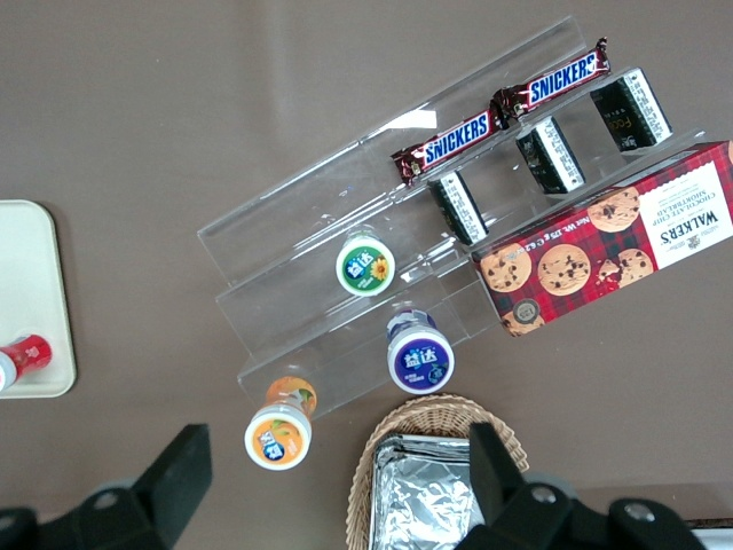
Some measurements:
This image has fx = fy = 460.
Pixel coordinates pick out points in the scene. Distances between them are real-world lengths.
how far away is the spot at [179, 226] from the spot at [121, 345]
Roughly 17.6 cm
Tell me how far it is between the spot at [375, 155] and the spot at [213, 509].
Roughly 53.3 cm
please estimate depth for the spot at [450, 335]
Roughly 48.5 cm
